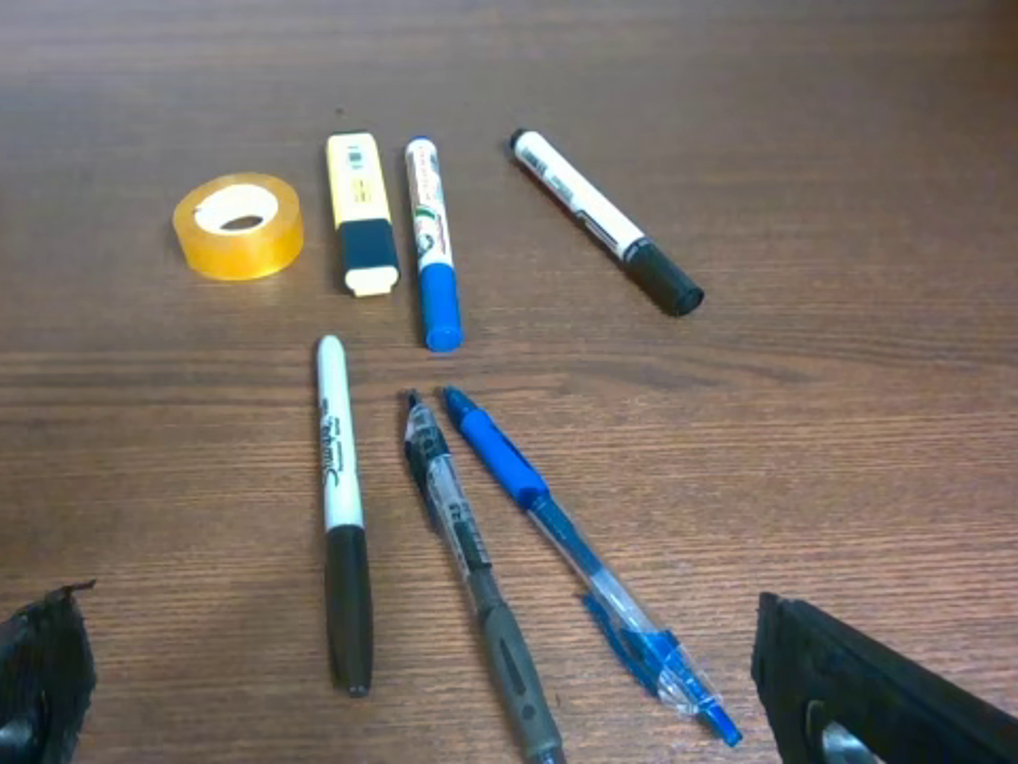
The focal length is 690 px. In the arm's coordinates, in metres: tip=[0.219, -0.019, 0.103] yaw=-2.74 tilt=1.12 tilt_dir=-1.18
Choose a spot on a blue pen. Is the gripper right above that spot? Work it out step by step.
Blue pen: at (643, 644)
Where the gripper would land: below the image
Gap right in the image ≈ 0.064 m
Gap up in the image ≈ 0.035 m
Image right, in the arm's axes = (cos(yaw), sin(yaw)) = (cos(-2.74), sin(-2.74)) = (-0.920, -0.391)
Image up, in the arm's axes = (-sin(yaw), cos(yaw)) = (0.391, -0.920)
Move = gap right * image right + gap up * image up = 0.064 * (-0.920, -0.391) + 0.035 * (0.391, -0.920) = (-0.045, -0.057) m
Target = tip + move = (0.219, -0.019) + (-0.045, -0.057) = (0.174, -0.076) m
Length of the move = sqrt((-0.045)^2 + (-0.057)^2) = 0.073 m
Lined up (within 0.02 m)? 0.073 >= 0.02, so no
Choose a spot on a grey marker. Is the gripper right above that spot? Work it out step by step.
Grey marker: at (427, 448)
Where the gripper would land: below the image
Gap right in the image ≈ 0.000 m
Gap up in the image ≈ 0.101 m
Image right, in the arm's axes = (cos(yaw), sin(yaw)) = (cos(-2.74), sin(-2.74)) = (-0.920, -0.391)
Image up, in the arm's axes = (-sin(yaw), cos(yaw)) = (0.391, -0.920)
Move = gap right * image right + gap up * image up = 0.000 * (-0.920, -0.391) + 0.101 * (0.391, -0.920) = (0.039, -0.093) m
Target = tip + move = (0.219, -0.019) + (0.039, -0.093) = (0.258, -0.112) m
Length of the move = sqrt(0.039^2 + (-0.093)^2) = 0.101 m
Lined up (within 0.02 m)? 0.101 >= 0.02, so no
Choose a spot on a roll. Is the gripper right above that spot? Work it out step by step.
Roll: at (238, 215)
Where the gripper would land: below the image
Gap right in the image ≈ -0.085 m
Gap up in the image ≈ 0.220 m
Image right, in the arm's axes = (cos(yaw), sin(yaw)) = (cos(-2.74), sin(-2.74)) = (-0.920, -0.391)
Image up, in the arm's axes = (-sin(yaw), cos(yaw)) = (0.391, -0.920)
Move = gap right * image right + gap up * image up = -0.085 * (-0.920, -0.391) + 0.220 * (0.391, -0.920) = (0.164, -0.169) m
Target = tip + move = (0.219, -0.019) + (0.164, -0.169) = (0.383, -0.188) m
Length of the move = sqrt(0.164^2 + (-0.169)^2) = 0.235 m
Lined up (within 0.02 m)? 0.235 >= 0.02, so no
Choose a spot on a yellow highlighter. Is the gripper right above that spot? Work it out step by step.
Yellow highlighter: at (353, 149)
Where the gripper would land: below the image
Gap right in the image ≈ -0.038 m
Gap up in the image ≈ 0.275 m
Image right, in the arm's axes = (cos(yaw), sin(yaw)) = (cos(-2.74), sin(-2.74)) = (-0.920, -0.391)
Image up, in the arm's axes = (-sin(yaw), cos(yaw)) = (0.391, -0.920)
Move = gap right * image right + gap up * image up = -0.038 * (-0.920, -0.391) + 0.275 * (0.391, -0.920) = (0.142, -0.238) m
Target = tip + move = (0.219, -0.019) + (0.142, -0.238) = (0.361, -0.257) m
Length of the move = sqrt(0.142^2 + (-0.238)^2) = 0.277 m
Lined up (within 0.02 m)? 0.277 >= 0.02, so no
